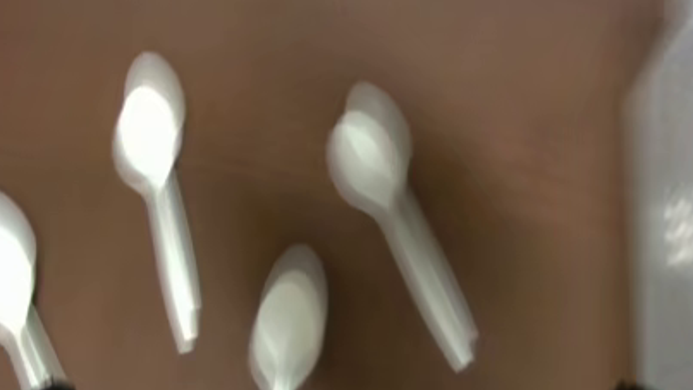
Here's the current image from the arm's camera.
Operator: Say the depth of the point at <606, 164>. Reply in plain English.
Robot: Depth: 35.7cm.
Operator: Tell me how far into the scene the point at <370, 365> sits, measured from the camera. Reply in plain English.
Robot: Maybe 30.3cm.
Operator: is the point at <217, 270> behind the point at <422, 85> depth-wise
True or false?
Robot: false
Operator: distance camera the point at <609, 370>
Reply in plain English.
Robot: Roughly 30.5cm.
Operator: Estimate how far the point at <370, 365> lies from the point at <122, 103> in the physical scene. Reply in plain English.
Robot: It comes to 23.0cm.
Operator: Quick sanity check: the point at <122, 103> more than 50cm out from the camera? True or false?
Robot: false
